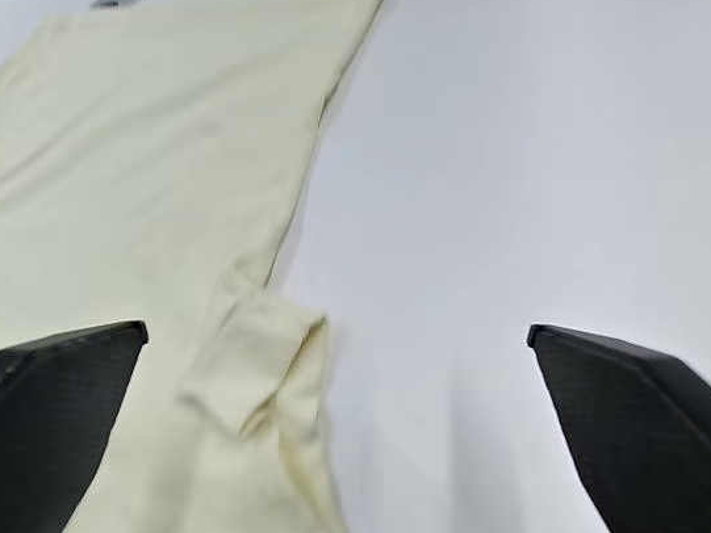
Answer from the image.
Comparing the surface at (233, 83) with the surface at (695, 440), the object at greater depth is the surface at (233, 83).
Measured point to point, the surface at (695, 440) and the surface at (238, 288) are 16 centimeters apart.
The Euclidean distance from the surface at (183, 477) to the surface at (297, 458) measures 5 centimeters.
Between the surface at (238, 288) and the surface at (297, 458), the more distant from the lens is the surface at (238, 288).
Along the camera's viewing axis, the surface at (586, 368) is 8 centimeters out.
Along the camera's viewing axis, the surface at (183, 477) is 14 centimeters out.
